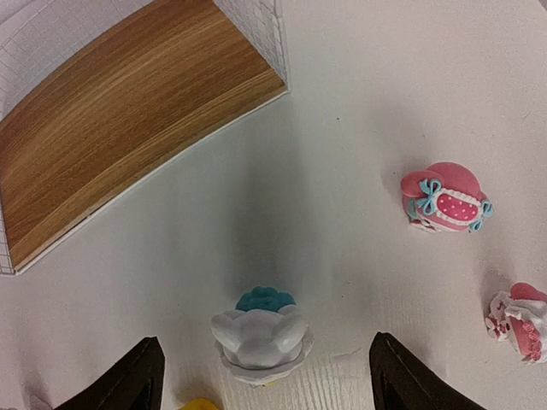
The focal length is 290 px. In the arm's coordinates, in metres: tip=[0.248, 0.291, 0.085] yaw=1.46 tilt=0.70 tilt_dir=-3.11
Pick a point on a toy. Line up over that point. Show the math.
Toy: at (265, 339)
Going straight down, the gripper lands at: (273, 338)
Error right in the image ≈ -0.004 m
Error up in the image ≈ 0.000 m
Image right, in the arm's axes = (cos(yaw), sin(yaw)) = (cos(1.46), sin(1.46)) = (0.111, 0.994)
Image up, in the arm's axes = (-sin(yaw), cos(yaw)) = (-0.994, 0.111)
Move = error right × image right + error up × image up = -0.004 × (0.111, 0.994) + 0.000 × (-0.994, 0.111) = (0.000, -0.004) m
New position = tip + move = (0.248, 0.291) + (0.000, -0.004) = (0.248, 0.287) m
Length of the move = √(0.000² + (-0.004)²) = 0.004 m
Already lined up (within 0.02 m)? 0.004 < 0.02, so yes
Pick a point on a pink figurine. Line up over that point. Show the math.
Pink figurine: at (443, 196)
Going straight down, the gripper lands at: (273, 338)
Error right in the image ≈ 0.089 m
Error up in the image ≈ 0.063 m
Image right, in the arm's axes = (cos(yaw), sin(yaw)) = (cos(1.46), sin(1.46)) = (0.111, 0.994)
Image up, in the arm's axes = (-sin(yaw), cos(yaw)) = (-0.994, 0.111)
Move = error right × image right + error up × image up = 0.089 × (0.111, 0.994) + 0.063 × (-0.994, 0.111) = (-0.053, 0.095) m
New position = tip + move = (0.248, 0.291) + (-0.053, 0.095) = (0.195, 0.386) m
Length of the move = √((-0.053)² + 0.095²) = 0.109 m
Already lined up (within 0.02 m)? 0.109 ≥ 0.02, so no
